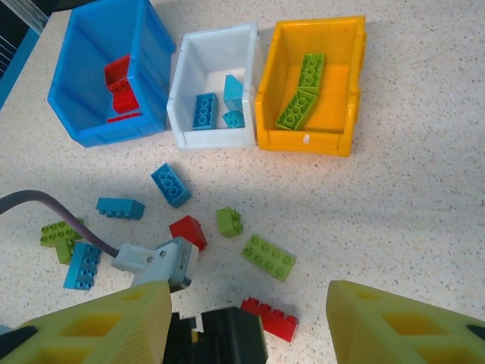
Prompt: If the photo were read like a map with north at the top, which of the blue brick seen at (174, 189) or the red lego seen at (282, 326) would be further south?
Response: the red lego

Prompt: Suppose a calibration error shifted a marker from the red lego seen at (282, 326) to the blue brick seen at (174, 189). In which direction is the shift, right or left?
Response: left

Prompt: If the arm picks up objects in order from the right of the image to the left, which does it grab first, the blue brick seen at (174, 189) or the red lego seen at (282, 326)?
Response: the red lego

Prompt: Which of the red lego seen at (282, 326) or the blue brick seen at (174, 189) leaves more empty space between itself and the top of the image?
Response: the red lego

